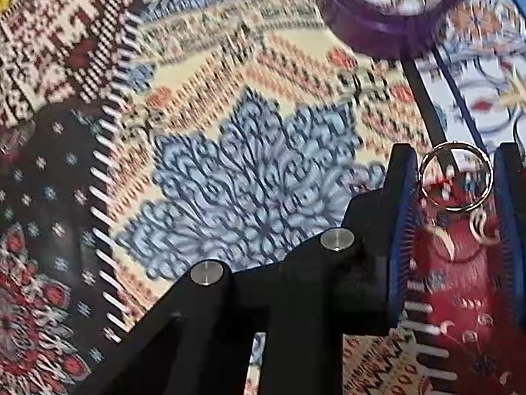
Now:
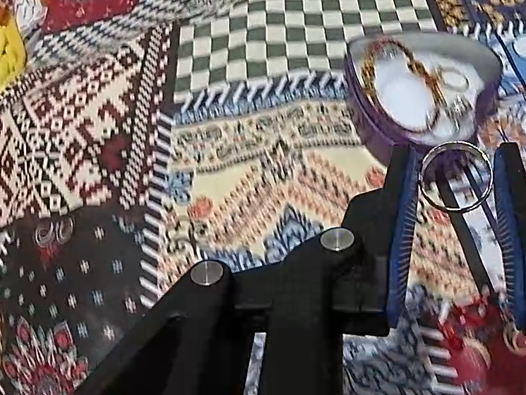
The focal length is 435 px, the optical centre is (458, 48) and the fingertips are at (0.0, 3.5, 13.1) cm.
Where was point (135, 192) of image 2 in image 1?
[97, 87]
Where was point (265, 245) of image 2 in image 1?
[221, 129]
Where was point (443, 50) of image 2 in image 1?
out of view
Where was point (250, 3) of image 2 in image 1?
out of view
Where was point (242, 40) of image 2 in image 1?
out of view
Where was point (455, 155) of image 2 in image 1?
[421, 36]
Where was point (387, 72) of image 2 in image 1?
out of view
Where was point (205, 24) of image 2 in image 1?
out of view
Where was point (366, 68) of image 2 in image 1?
out of view
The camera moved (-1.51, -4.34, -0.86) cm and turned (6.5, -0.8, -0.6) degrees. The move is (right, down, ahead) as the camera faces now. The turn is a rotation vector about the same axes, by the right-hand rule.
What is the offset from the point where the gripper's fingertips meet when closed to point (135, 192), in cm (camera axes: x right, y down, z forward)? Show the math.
Same point in image 1: (97, 87)
Lens distortion: too large to triangulate
Depth by eye ≈ 19.0 cm
Right of the camera ≈ -18.7 cm
Down from the camera ≈ 8.3 cm
Offset = (right, down, depth) - fingertips = (-18.7, 8.3, 19.0) - (0.0, 3.5, 13.1) = (-18.7, 4.8, 5.9) cm
Between the fingers? no
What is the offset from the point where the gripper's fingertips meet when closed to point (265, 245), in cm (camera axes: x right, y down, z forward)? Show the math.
Same point in image 1: (221, 129)
Lens distortion: too large to triangulate
Depth by eye ≈ 19.6 cm
Right of the camera ≈ -10.2 cm
Down from the camera ≈ 10.4 cm
Offset = (right, down, depth) - fingertips = (-10.2, 10.4, 19.6) - (0.0, 3.5, 13.1) = (-10.2, 6.9, 6.5) cm
Between the fingers? no
